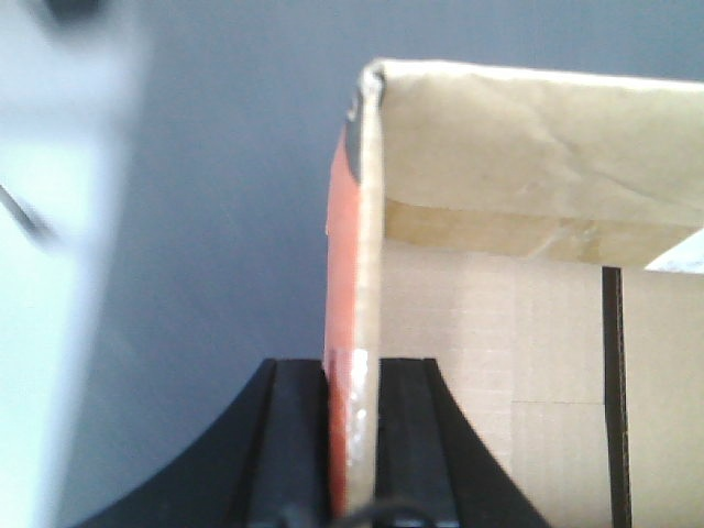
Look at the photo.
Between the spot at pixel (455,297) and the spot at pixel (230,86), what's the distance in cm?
28.7 cm

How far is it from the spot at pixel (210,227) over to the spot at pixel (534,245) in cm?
25.1 cm

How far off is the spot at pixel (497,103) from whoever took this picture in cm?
13.0 cm

